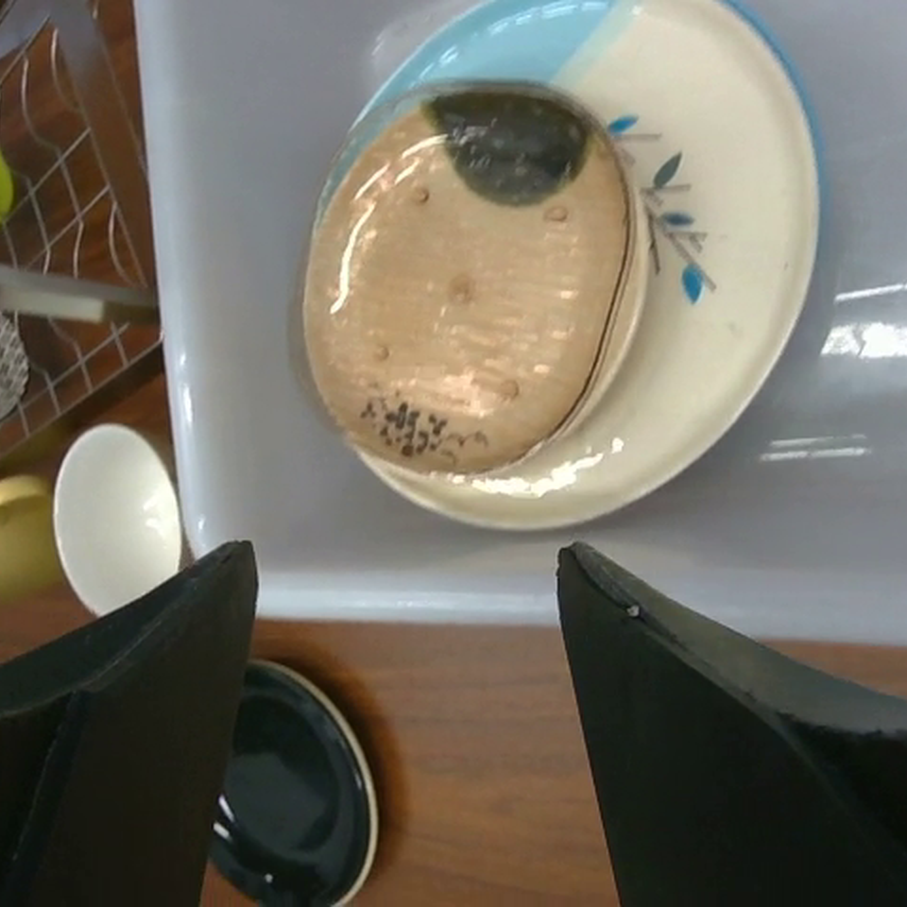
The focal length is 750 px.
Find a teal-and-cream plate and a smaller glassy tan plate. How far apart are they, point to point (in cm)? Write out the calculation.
Teal-and-cream plate: at (726, 246), depth ≈ 24.6 cm
Smaller glassy tan plate: at (471, 312), depth ≈ 29.4 cm
Offset across the image ≈ 8.2 cm
Depth offset = 29.4 - 24.6 = 4.8 cm
Total distance = √(offset across the image² + depth offset²) = √(8.2² + 4.8²) = 9.5 cm
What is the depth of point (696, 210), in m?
0.252
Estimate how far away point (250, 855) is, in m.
0.459
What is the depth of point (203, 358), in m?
0.300
